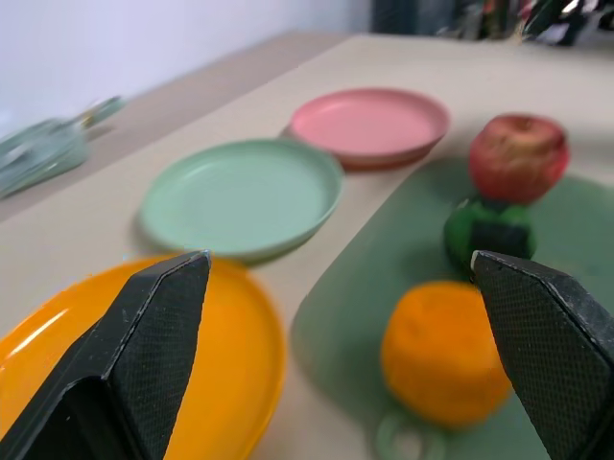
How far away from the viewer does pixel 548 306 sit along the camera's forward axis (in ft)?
0.232

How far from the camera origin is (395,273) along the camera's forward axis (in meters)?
0.286

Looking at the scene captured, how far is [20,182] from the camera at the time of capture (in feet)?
1.439

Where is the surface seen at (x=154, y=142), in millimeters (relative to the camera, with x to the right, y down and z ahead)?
(-206, -122, 512)

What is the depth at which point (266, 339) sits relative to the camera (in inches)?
9.54

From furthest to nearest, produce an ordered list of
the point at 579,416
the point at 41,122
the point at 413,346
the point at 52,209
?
the point at 41,122, the point at 52,209, the point at 413,346, the point at 579,416

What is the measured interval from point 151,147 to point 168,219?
19.5 centimetres

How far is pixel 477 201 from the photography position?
0.845 feet

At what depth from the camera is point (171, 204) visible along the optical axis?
37.3 cm

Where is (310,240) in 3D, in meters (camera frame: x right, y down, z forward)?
(0.003, 0.007, 0.328)

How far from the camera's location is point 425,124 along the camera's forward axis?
1.537 ft

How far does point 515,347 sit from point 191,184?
368mm

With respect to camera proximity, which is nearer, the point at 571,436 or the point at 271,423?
the point at 571,436

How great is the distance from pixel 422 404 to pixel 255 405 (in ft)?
0.297

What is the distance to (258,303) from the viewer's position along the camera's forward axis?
264mm

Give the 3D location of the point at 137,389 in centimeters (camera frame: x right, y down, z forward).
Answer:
(-2.8, 2.6, 6.2)

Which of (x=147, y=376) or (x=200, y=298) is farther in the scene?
(x=200, y=298)

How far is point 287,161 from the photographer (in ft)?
1.372

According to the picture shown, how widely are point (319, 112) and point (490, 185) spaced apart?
0.887 ft

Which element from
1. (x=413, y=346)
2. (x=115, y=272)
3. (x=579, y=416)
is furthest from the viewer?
(x=115, y=272)

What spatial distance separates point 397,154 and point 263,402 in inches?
11.08

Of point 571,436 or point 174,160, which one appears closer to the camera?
point 571,436

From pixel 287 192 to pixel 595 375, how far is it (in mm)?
333
